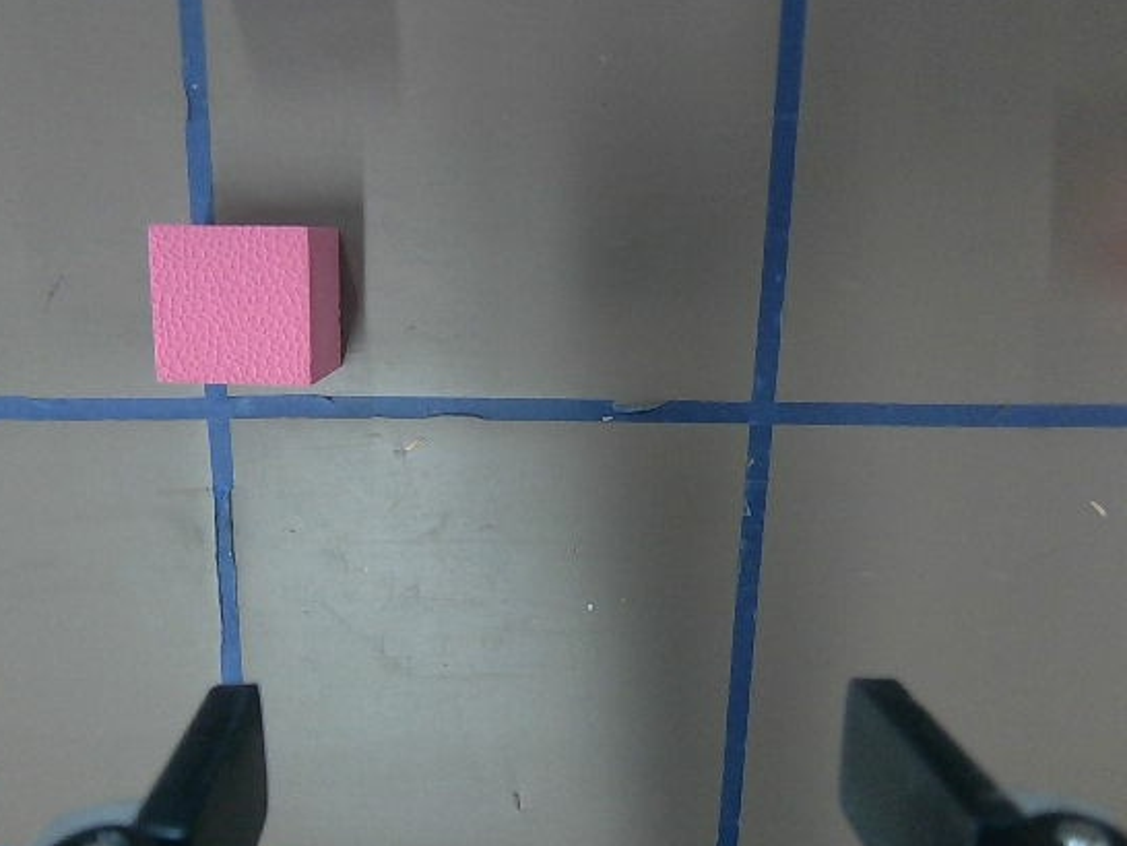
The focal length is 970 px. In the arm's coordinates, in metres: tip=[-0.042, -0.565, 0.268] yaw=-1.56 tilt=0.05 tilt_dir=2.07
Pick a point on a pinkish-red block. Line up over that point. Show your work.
Pinkish-red block: pixel (244, 296)
Going straight down, the gripper lands at: (549, 411)
Offset right in the image: about -0.112 m
Offset up in the image: about 0.055 m
Image right, in the arm's axes = (cos(yaw), sin(yaw)) = (cos(-1.56), sin(-1.56)) = (0.011, -1.000)
Image up, in the arm's axes = (-sin(yaw), cos(yaw)) = (1.000, 0.011)
Move = offset right * image right + offset up * image up = -0.112 * (0.011, -1.000) + 0.055 * (1.000, 0.011) = (0.054, 0.113) m
Goal = tip + move = (-0.042, -0.565) + (0.054, 0.113) = (0.012, -0.452) m
Length of the move = sqrt(0.054^2 + 0.113^2) = 0.125 m
Already lined up (within 0.02 m)? 0.125 >= 0.02, so no
